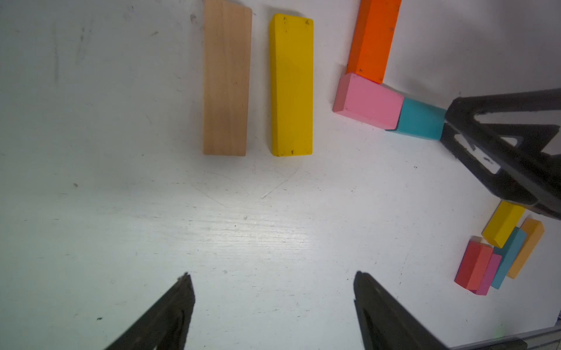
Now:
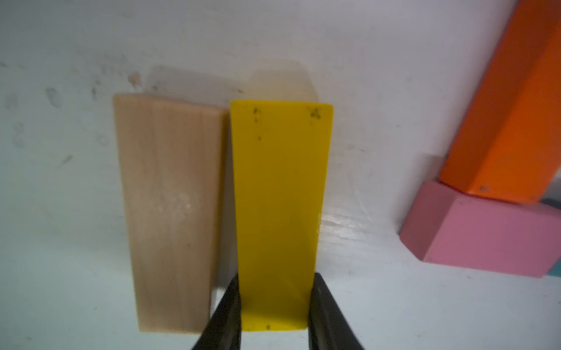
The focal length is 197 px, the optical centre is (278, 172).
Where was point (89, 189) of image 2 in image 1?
[162, 55]
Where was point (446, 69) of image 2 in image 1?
[340, 23]
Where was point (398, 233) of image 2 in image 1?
[332, 109]
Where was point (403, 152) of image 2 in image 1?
[328, 60]
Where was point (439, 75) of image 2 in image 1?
[337, 25]
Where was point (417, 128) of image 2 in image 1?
[333, 48]
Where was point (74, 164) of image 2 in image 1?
[157, 37]
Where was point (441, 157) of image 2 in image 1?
[344, 65]
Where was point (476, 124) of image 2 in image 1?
[354, 47]
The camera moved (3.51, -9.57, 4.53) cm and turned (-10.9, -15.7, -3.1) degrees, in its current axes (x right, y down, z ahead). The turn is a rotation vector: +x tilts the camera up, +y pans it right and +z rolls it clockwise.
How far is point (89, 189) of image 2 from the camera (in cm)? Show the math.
Match in image 1: (162, 55)
Lens distortion: small, but non-square pixels can throw off triangulation
Depth by eye: about 7.0 cm
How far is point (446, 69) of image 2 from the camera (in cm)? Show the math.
Match in image 1: (340, 23)
Lens distortion: small, but non-square pixels can throw off triangulation
Depth by eye: about 6.1 cm
